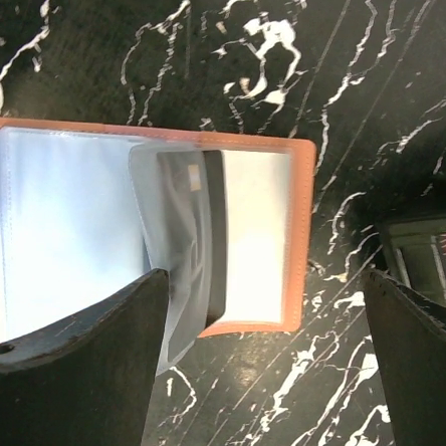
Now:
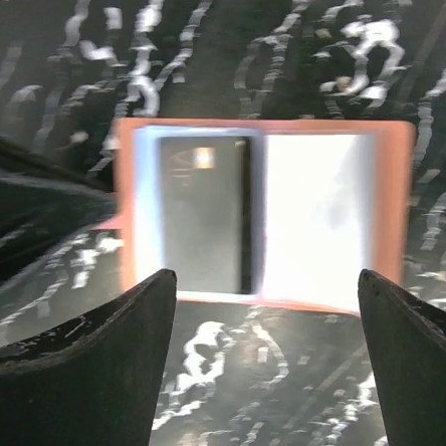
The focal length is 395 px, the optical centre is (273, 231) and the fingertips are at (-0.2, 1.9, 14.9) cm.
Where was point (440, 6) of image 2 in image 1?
[339, 14]
